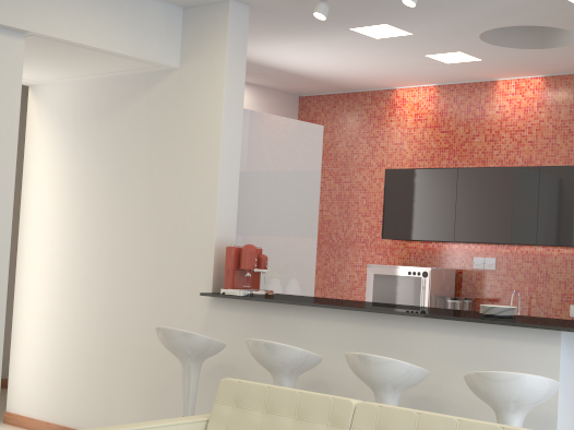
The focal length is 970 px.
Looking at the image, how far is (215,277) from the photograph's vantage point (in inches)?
257

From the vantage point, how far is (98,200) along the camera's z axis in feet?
24.3

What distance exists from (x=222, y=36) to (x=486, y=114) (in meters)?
3.12

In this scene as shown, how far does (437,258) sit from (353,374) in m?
3.54

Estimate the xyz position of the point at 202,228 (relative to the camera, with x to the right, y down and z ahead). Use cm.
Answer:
(-57, 9, 660)

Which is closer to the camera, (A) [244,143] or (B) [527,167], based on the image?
(A) [244,143]

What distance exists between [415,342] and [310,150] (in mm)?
2488

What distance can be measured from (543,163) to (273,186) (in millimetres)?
2613

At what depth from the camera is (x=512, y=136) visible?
854cm

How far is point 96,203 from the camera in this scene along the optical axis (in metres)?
7.41

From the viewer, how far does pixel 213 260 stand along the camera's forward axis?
651 cm

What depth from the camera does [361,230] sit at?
9626 mm

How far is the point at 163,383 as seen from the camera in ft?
22.2

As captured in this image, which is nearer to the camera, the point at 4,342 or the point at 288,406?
the point at 288,406

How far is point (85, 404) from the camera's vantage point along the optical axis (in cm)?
733

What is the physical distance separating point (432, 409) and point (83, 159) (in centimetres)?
362

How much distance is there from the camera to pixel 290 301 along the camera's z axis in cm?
587

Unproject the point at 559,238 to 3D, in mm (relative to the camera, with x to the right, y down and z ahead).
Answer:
(2229, 192, 7779)

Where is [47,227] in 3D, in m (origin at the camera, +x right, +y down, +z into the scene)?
(-1.89, 0.10, 7.82)

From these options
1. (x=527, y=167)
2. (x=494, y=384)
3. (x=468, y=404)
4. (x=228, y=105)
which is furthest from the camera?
(x=527, y=167)

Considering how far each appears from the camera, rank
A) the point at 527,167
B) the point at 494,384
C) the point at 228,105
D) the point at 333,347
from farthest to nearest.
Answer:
the point at 527,167
the point at 228,105
the point at 333,347
the point at 494,384

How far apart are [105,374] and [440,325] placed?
297 cm

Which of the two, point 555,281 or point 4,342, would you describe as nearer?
point 555,281
